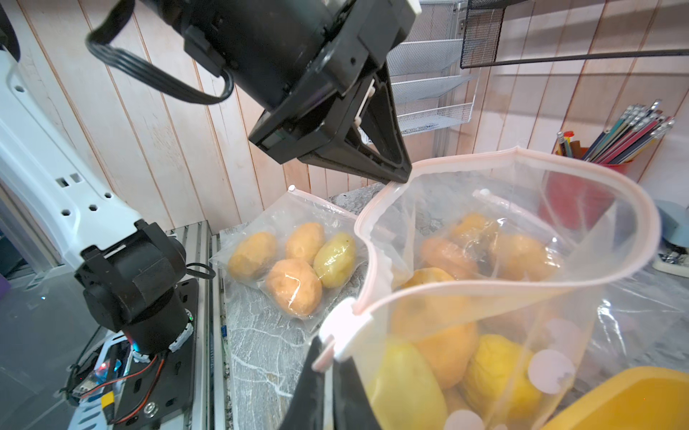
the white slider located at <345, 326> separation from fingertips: 2 cm
